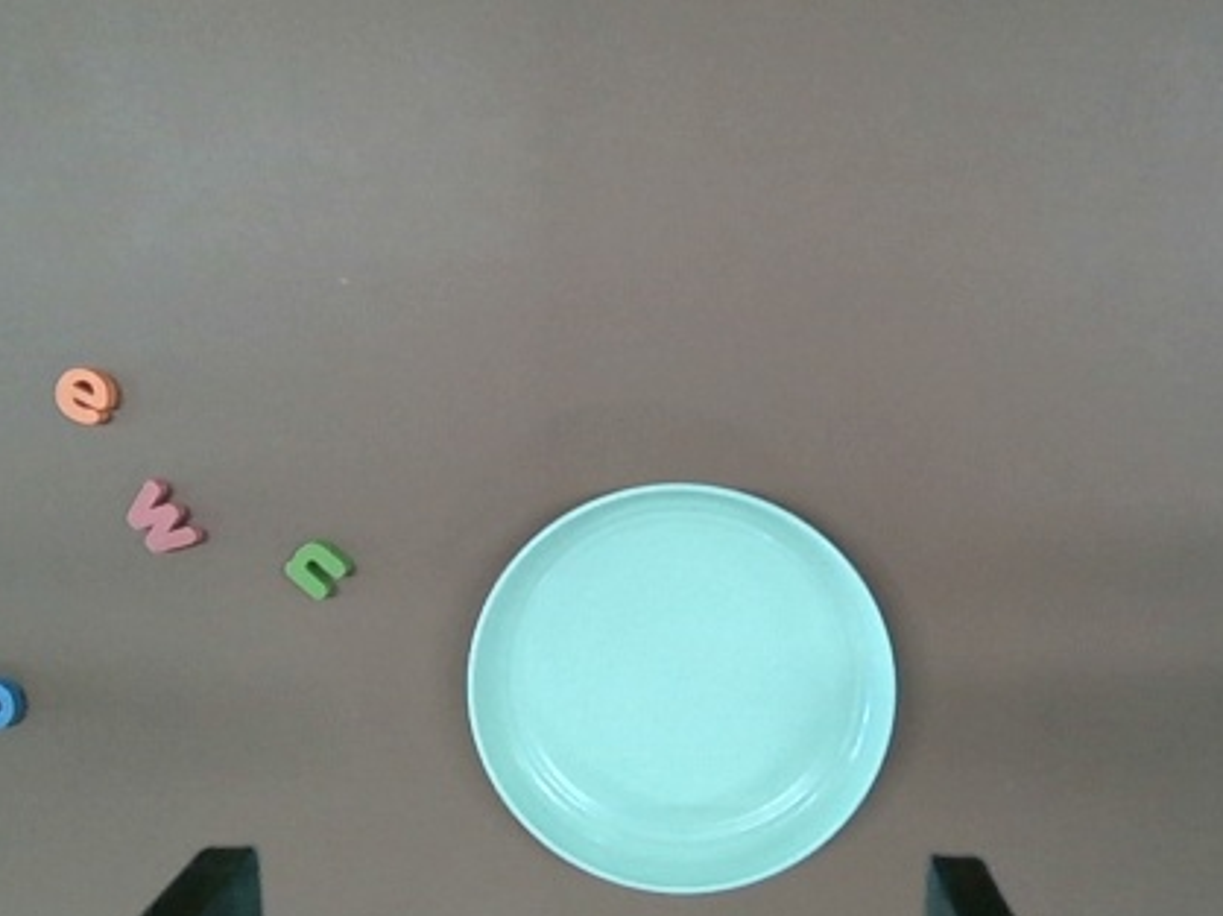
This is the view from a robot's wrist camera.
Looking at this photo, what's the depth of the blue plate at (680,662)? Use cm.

That's 54.2 cm.

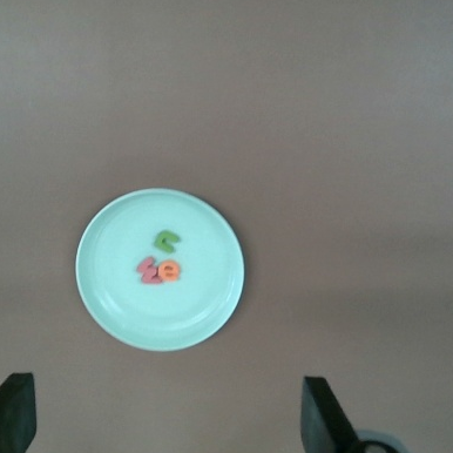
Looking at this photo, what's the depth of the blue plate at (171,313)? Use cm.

That's 56.5 cm.

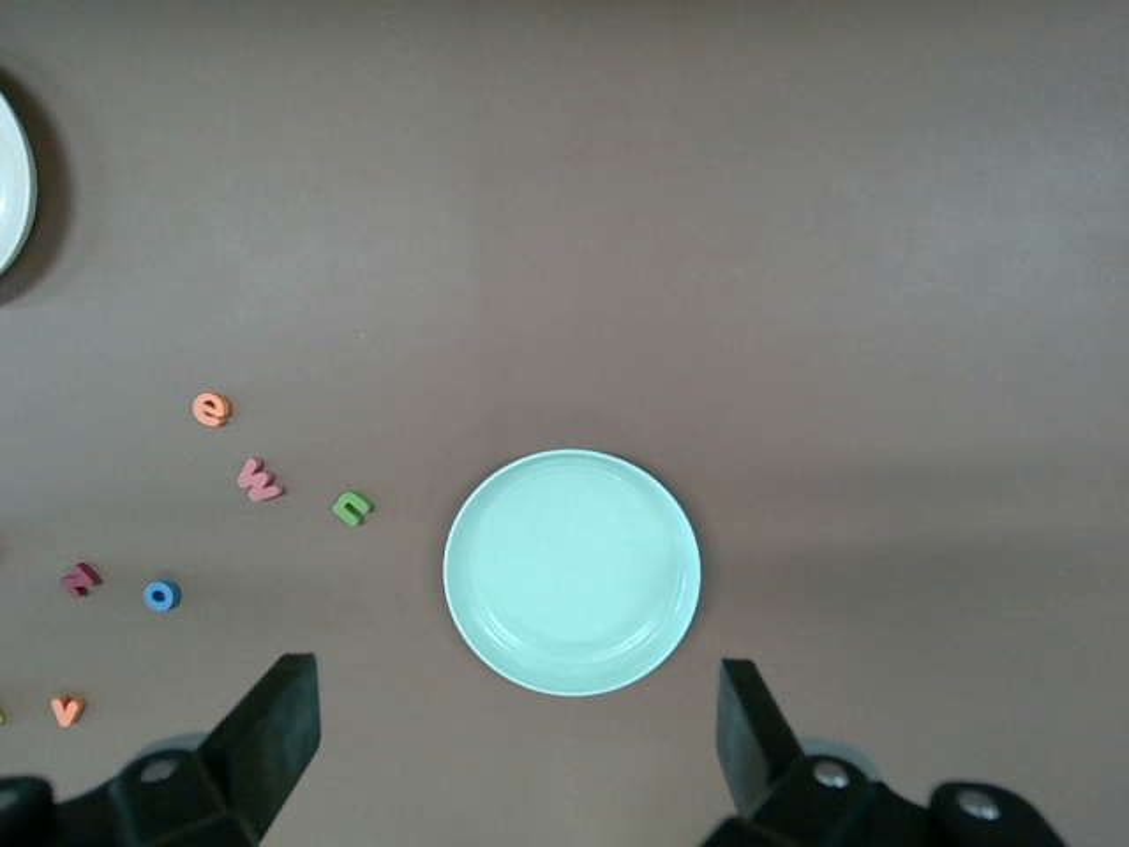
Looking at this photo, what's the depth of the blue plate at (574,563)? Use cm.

That's 54.4 cm.

